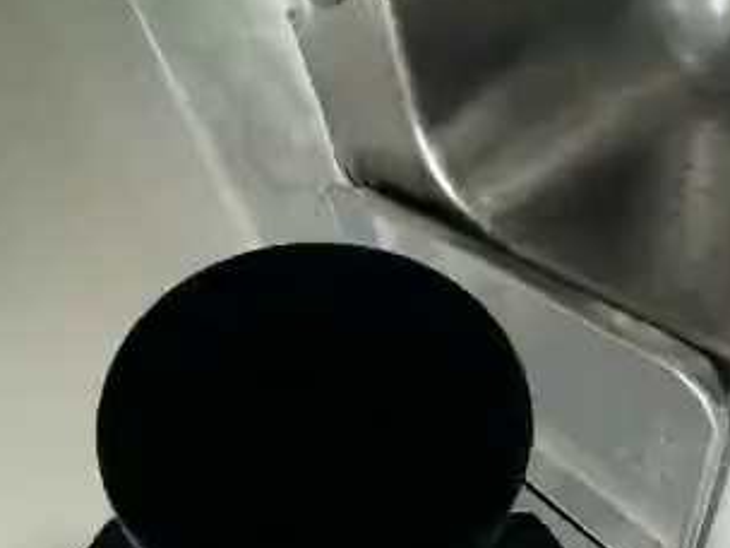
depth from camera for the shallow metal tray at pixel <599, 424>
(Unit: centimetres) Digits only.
36.8
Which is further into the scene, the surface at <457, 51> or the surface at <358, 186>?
surface at <358, 186>
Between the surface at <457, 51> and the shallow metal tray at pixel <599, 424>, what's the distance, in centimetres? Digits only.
24.1
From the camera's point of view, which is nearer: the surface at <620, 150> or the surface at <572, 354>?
surface at <572, 354>
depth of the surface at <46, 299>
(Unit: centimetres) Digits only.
43.2
